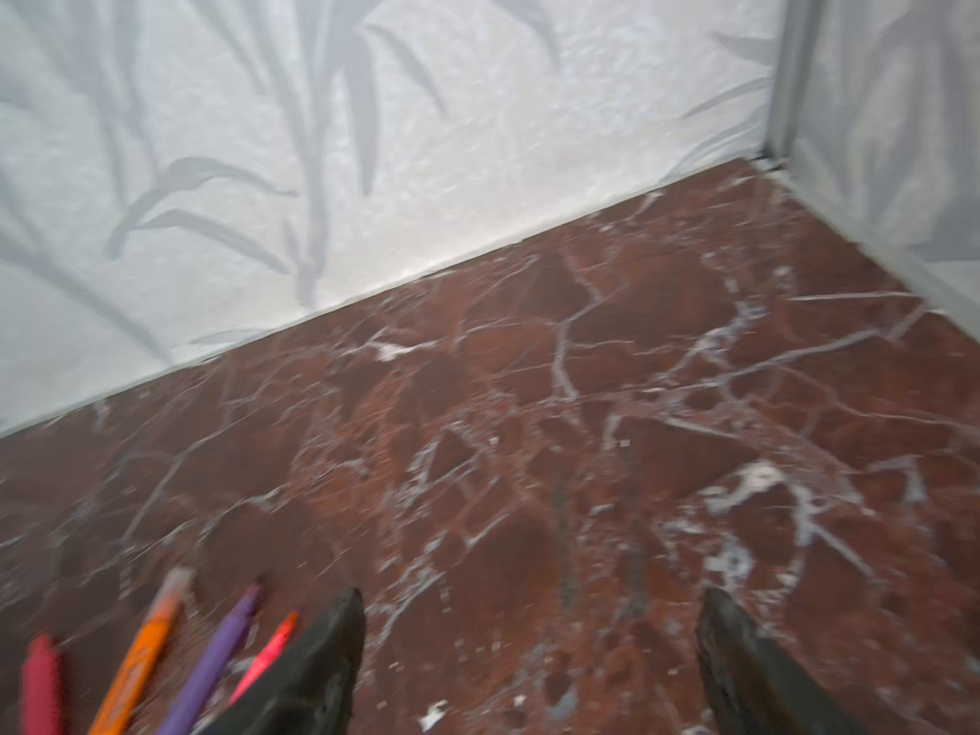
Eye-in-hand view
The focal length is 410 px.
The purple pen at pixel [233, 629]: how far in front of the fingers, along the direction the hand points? Around 11.9 centimetres
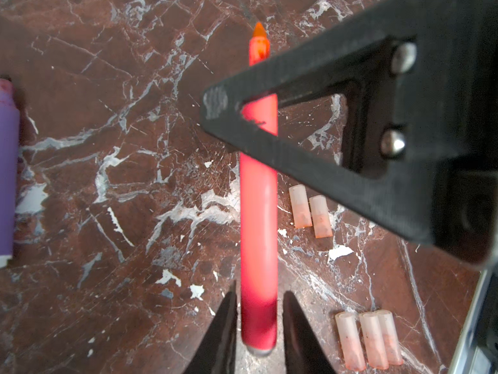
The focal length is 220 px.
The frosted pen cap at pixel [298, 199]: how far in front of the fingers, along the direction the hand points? Around 10.8 centimetres
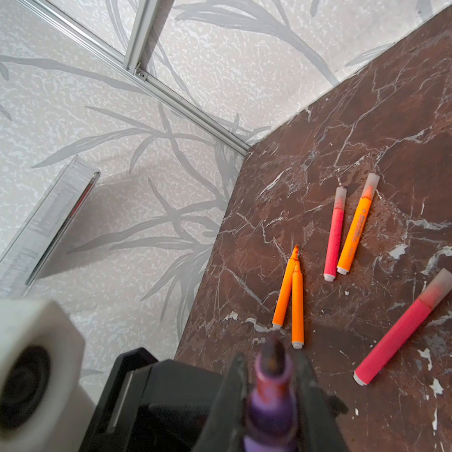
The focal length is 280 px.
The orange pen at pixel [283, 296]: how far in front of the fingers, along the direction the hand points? Around 25.4 centimetres
